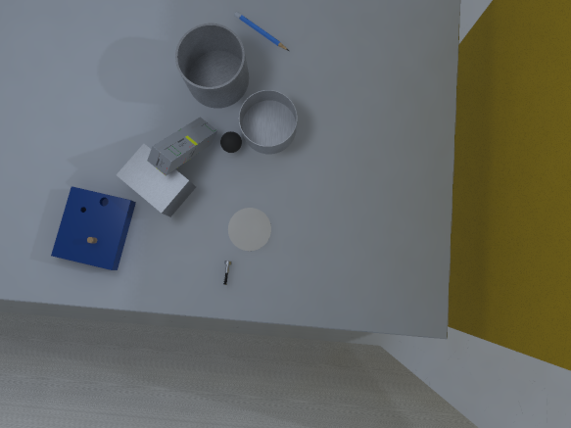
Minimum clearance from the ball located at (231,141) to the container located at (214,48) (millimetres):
59
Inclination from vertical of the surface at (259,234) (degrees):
90
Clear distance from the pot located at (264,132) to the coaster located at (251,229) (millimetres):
113
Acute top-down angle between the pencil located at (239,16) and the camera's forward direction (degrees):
50
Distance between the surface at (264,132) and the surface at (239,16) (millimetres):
257
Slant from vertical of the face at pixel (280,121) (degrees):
90
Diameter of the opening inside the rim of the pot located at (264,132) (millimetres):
110
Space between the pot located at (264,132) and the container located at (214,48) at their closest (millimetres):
29
